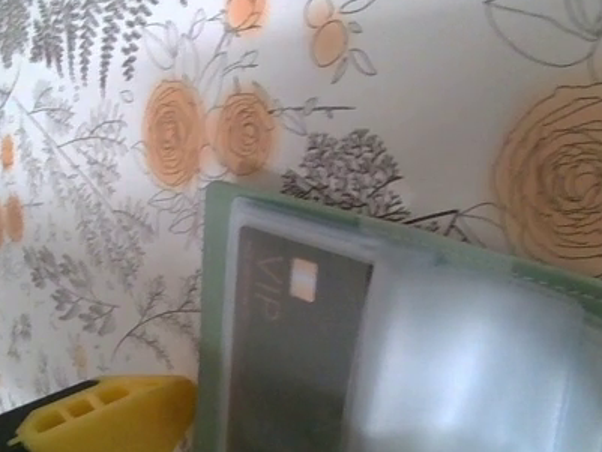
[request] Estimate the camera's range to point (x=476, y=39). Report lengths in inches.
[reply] Seen from the camera, point (x=476, y=39) lies at a depth of 5.2 inches.
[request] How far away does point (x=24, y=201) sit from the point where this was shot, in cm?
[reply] Along the camera's viewing axis, point (x=24, y=201) is 32.8 centimetres out.
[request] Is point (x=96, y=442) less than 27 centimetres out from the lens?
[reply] yes
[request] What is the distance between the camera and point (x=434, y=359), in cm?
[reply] The z-distance from the camera to point (x=434, y=359) is 13.3 centimetres.
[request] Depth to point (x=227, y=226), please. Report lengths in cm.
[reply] The camera sees point (x=227, y=226) at a depth of 18.3 centimetres.
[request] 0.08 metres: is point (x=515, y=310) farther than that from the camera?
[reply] yes
